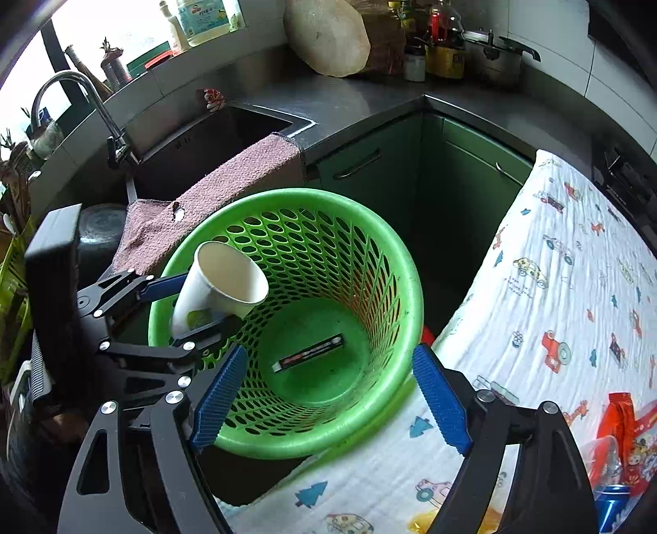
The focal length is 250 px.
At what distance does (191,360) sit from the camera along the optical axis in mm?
135

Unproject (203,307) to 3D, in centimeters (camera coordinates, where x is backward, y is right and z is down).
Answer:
(-16.6, -8.9, 2.0)

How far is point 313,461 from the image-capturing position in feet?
0.533

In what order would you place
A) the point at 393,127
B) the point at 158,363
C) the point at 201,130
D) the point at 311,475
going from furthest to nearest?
the point at 201,130, the point at 393,127, the point at 311,475, the point at 158,363

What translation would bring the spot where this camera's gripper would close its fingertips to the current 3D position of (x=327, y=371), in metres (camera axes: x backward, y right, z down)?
(-0.268, -0.001, 0.114)

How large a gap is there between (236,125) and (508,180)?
2.370 feet

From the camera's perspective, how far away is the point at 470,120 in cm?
41.0

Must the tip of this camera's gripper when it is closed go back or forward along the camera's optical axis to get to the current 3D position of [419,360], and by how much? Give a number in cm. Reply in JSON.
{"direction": "back", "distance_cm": 1.8}

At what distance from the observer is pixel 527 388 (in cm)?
15.0

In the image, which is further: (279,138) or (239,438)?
(279,138)

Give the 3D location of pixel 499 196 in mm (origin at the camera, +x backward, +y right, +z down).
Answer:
(-485, 416, -200)

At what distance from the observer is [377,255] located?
251mm

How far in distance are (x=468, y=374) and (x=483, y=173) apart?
52.1cm

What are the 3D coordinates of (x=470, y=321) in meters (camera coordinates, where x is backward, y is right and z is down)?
(-0.191, 0.123, 0.036)

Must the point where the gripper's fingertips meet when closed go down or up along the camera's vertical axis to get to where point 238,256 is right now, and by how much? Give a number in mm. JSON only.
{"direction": "up", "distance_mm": 57}

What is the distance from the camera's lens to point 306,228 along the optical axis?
0.304 m

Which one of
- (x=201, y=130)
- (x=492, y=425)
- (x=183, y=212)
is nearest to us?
(x=492, y=425)

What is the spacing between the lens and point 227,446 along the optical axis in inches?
6.08

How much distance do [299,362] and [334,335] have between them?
74 mm

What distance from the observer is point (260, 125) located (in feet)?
1.641

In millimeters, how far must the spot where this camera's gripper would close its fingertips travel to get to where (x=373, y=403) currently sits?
66

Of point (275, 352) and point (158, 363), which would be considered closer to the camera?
point (158, 363)

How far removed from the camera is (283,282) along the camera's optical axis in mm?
400

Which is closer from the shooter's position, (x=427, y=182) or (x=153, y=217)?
(x=153, y=217)

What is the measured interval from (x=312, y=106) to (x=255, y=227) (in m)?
0.348

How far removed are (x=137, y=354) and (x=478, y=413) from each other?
0.176 metres

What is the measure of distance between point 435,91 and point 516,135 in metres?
0.231
